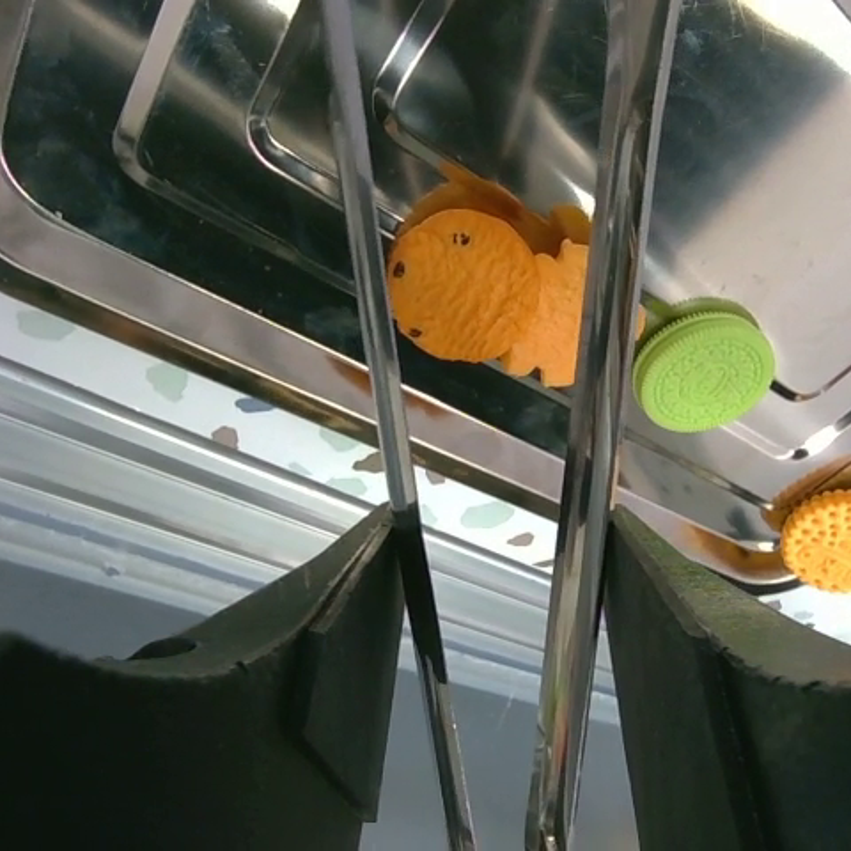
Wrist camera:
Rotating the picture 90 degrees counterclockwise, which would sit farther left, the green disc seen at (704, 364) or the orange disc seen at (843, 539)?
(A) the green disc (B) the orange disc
A
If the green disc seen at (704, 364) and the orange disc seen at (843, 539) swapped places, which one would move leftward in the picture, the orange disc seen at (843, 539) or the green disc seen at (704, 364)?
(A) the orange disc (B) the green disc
A
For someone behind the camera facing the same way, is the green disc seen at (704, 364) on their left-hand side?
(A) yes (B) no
B
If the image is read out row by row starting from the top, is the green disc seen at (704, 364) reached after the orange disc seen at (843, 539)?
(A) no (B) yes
A
